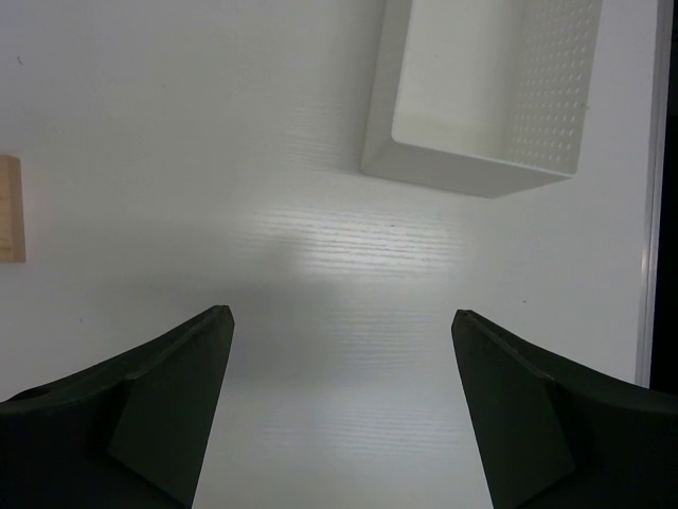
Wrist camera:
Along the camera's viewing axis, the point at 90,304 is 305 millimeters out.
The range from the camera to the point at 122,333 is 309 millimeters.
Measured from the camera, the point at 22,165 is 297 millimeters away.
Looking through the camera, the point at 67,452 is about 61 millimeters away.
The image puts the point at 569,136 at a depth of 264 millimeters.
